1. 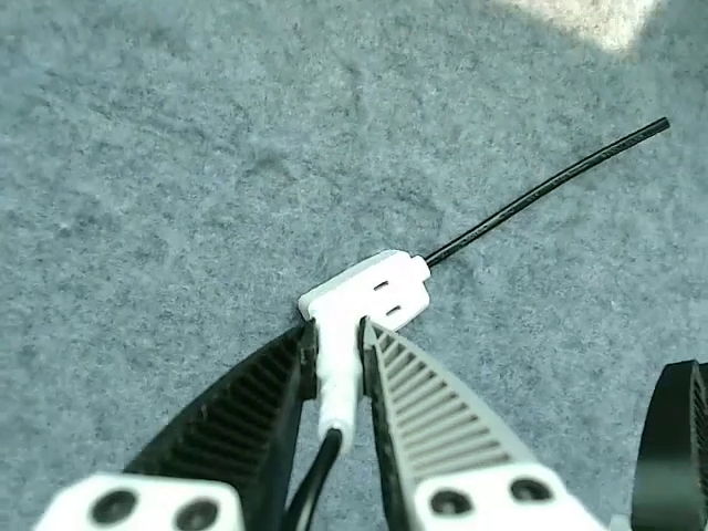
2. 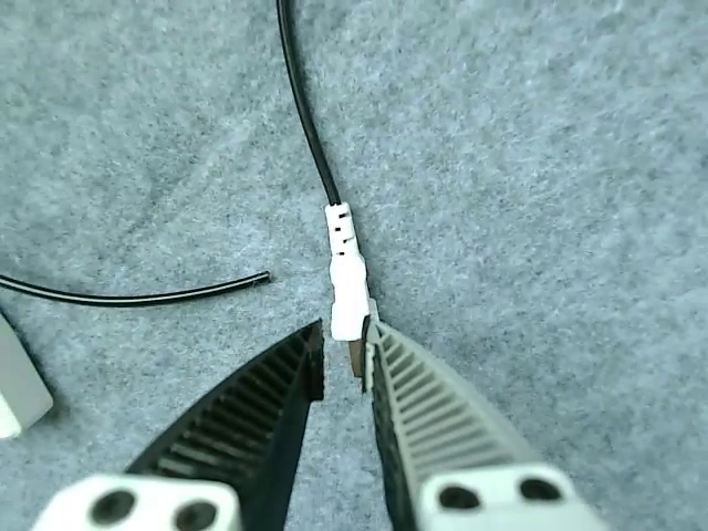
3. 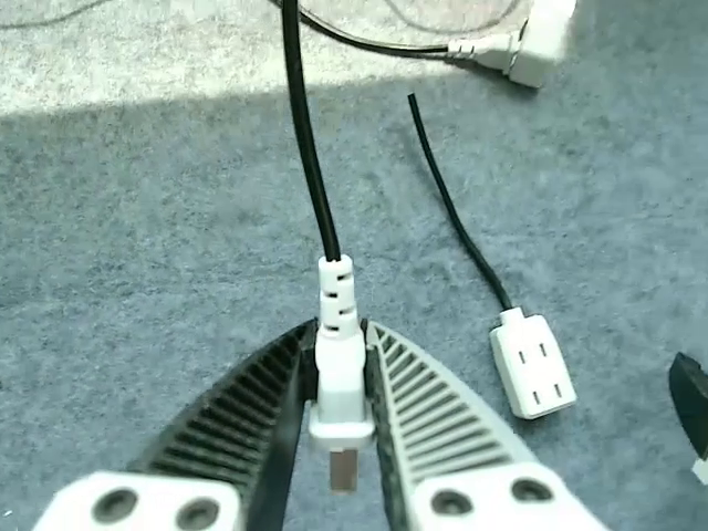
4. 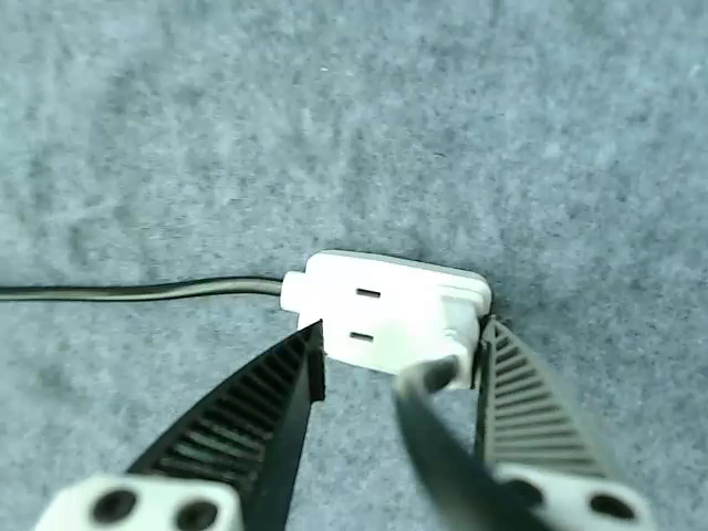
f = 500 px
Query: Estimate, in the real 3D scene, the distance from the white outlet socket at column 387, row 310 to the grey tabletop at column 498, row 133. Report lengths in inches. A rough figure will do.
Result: 2 inches
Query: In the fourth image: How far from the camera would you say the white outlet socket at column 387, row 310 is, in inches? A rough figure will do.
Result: 5 inches
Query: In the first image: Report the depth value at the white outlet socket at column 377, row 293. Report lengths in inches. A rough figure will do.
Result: 8 inches
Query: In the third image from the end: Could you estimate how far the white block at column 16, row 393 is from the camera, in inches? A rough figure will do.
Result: 7 inches
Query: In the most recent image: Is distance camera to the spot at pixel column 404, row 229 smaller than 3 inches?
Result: No
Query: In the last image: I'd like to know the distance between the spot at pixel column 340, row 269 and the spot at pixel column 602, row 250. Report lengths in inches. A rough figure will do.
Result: 3 inches
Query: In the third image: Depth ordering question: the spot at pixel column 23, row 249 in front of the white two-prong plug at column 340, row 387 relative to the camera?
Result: No
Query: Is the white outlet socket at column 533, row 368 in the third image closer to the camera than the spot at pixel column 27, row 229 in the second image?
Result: No
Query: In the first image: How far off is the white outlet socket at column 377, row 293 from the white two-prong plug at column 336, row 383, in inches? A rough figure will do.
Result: 3 inches
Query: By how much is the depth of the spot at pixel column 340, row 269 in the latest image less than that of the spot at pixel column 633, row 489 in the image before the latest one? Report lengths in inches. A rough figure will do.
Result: 5 inches
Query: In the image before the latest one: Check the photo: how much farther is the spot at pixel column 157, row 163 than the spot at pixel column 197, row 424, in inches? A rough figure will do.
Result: 8 inches
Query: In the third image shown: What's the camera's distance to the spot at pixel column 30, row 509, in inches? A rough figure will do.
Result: 10 inches
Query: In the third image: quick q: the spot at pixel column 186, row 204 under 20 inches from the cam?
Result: Yes
